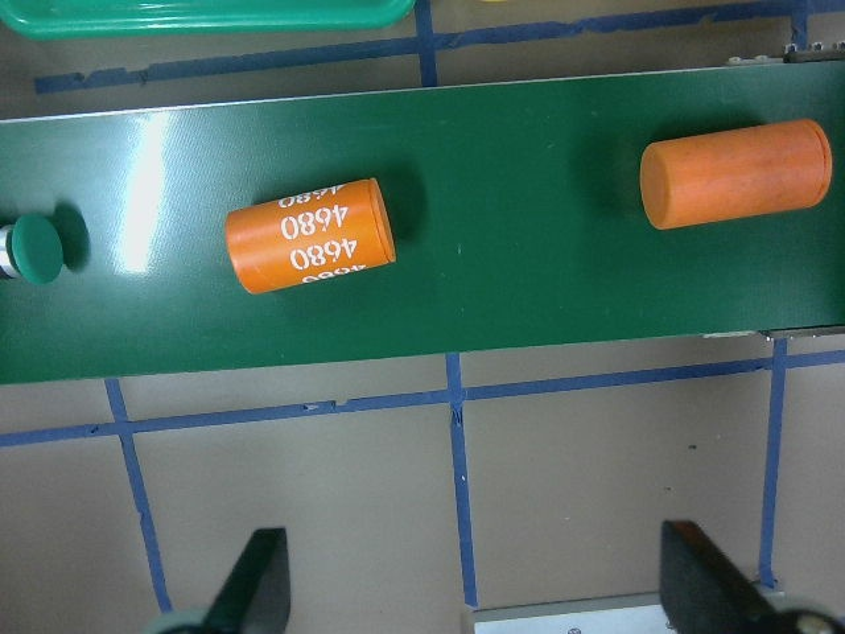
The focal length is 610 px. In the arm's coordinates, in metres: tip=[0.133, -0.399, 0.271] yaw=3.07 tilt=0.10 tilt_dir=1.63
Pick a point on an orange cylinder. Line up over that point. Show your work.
Orange cylinder: at (773, 168)
Spot straight below the gripper: (441, 343)
Error right in the picture ≈ 0.168 m
Error up in the picture ≈ 0.095 m
Picture right, in the arm's axes = (cos(yaw), sin(yaw)) = (cos(3.07), sin(3.07)) = (-0.997, 0.072)
Picture up, in the arm's axes = (-sin(yaw), cos(yaw)) = (-0.072, -0.997)
Move = error right × picture right + error up × picture up = 0.168 × (-0.997, 0.072) + 0.095 × (-0.072, -0.997) = (-0.174, -0.083) m
New position = tip + move = (0.133, -0.399) + (-0.174, -0.083) = (-0.041, -0.482) m
Length of the move = √((-0.174)² + (-0.083)²) = 0.193 m
Lined up already (within 0.02 m)? 0.193 ≥ 0.02, so no
